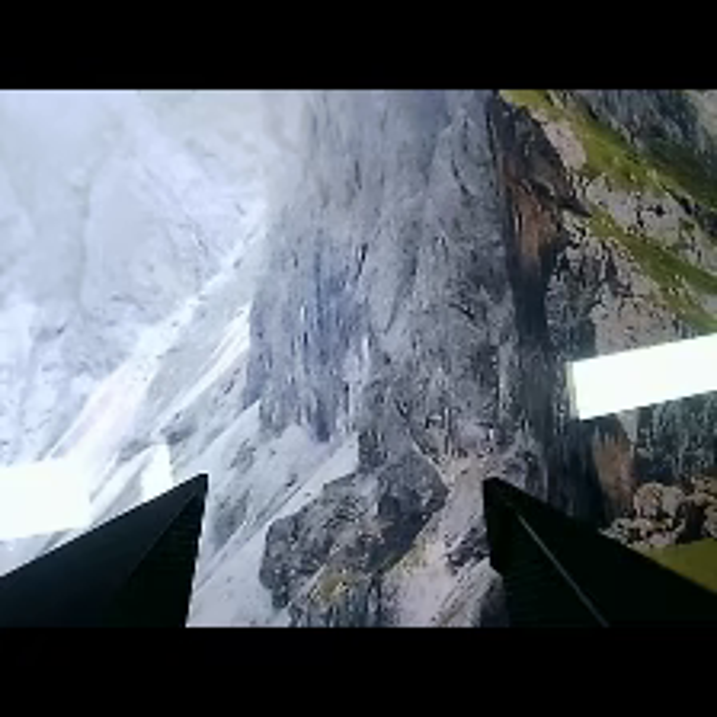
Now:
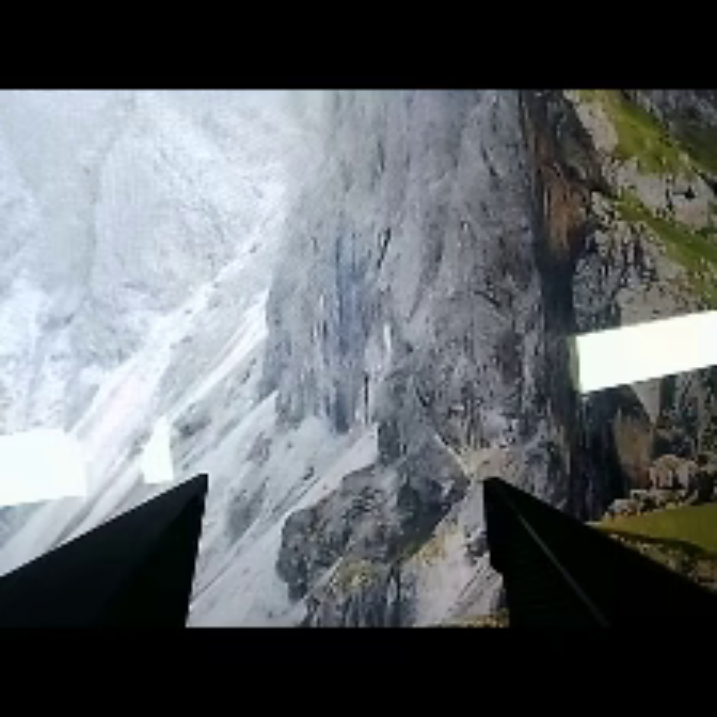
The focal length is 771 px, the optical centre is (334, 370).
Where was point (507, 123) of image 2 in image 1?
[477, 143]
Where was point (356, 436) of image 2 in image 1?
[337, 445]
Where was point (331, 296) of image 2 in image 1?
[311, 308]
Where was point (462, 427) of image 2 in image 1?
[440, 436]
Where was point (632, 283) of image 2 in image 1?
[605, 299]
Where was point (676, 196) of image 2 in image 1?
[647, 213]
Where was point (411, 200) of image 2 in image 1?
[386, 216]
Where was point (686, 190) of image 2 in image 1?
[656, 206]
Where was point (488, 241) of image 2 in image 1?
[461, 256]
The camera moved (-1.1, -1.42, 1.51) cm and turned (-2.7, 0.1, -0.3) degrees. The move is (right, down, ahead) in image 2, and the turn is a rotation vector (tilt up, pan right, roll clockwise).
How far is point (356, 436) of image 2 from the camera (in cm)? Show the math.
Same point in image 1: (337, 445)
Lens distortion: small
With the camera's turn undone = (337, 445) rotated by (2.7, -0.1, 0.3) degrees = (335, 408)
Disparity in y = 408 - 436 = -28 px
Pixels from centre = 408 - 370 = 38 px
Depth = (focal length × move down - pixels from centre × move ahead) / disparity = (771 × (-1.42) - 38 × 1.51) / (-28) = (-1094.82 - 57.38) / (-28) = -1152.2 / (-28) = 41.1 cm
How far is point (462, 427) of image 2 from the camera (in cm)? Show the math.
Same point in image 1: (440, 436)
Lens distortion: small
With the camera's turn undone = (440, 436) rotated by (2.7, -0.1, 0.3) degrees = (438, 400)
Disparity in y = 400 - 427 = -27 px
Pixels from centre = 400 - 370 = 30 px
Depth = (focal length × move down - pixels from centre × move ahead) / disparity = (771 × (-1.42) - 30 × 1.51) / (-27) = (-1094.82 - 45.3) / (-27) = -1140.12 / (-27) = 42.2 cm
